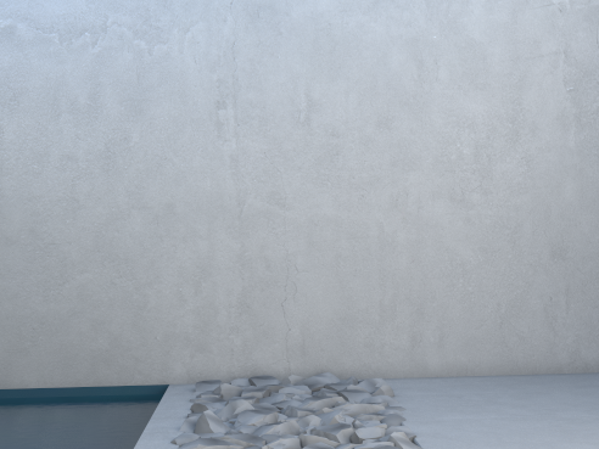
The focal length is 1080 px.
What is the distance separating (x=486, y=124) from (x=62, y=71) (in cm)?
227

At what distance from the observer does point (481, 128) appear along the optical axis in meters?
5.77

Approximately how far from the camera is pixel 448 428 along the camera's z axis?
4278 millimetres

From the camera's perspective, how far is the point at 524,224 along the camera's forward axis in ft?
18.9

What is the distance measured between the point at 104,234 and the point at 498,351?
2.18 m

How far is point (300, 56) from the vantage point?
573 centimetres

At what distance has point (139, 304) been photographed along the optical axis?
569 centimetres

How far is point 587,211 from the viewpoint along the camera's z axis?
579cm

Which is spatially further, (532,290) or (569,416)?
(532,290)

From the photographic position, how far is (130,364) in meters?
5.68

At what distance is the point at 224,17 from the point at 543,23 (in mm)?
1690

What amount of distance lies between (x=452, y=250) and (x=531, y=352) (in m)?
0.68

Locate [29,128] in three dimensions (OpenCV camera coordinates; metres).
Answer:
(-1.44, -0.51, 5.67)

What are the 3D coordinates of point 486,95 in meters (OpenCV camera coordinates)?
(0.99, -0.68, 5.77)

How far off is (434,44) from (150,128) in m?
1.57

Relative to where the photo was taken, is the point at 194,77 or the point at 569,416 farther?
the point at 194,77

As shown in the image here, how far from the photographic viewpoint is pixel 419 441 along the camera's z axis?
4.05 metres

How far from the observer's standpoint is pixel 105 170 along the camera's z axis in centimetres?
568

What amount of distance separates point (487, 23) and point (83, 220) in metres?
2.39

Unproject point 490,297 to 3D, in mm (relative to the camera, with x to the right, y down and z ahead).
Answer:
(1001, 384, 5764)
